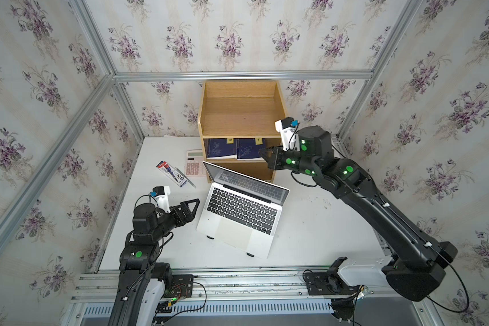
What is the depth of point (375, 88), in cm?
99.5
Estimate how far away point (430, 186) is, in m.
0.738
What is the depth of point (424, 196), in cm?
76.3
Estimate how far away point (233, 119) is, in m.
0.849
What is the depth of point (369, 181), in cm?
45.4
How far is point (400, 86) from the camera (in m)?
0.859
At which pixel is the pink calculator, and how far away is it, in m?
(195, 166), 1.069 m
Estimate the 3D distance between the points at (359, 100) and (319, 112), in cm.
19.6
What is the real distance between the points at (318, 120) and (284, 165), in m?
0.751
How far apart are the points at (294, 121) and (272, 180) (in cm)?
49.1
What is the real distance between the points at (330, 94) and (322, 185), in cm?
77.6
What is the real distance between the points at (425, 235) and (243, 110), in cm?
68.3
